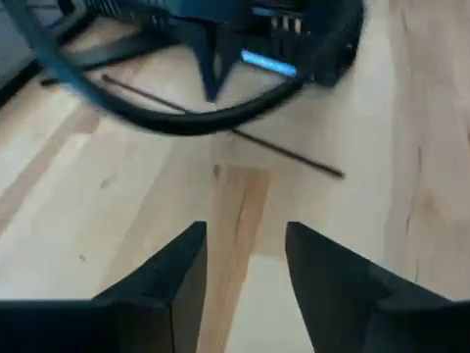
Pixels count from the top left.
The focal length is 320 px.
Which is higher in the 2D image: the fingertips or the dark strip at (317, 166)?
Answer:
the dark strip at (317, 166)
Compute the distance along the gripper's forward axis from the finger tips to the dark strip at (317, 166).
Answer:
roughly 15.7 cm
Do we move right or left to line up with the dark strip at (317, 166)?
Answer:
right
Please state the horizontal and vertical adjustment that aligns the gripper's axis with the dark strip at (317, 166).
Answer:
right 7.2 cm, down 2.5 cm
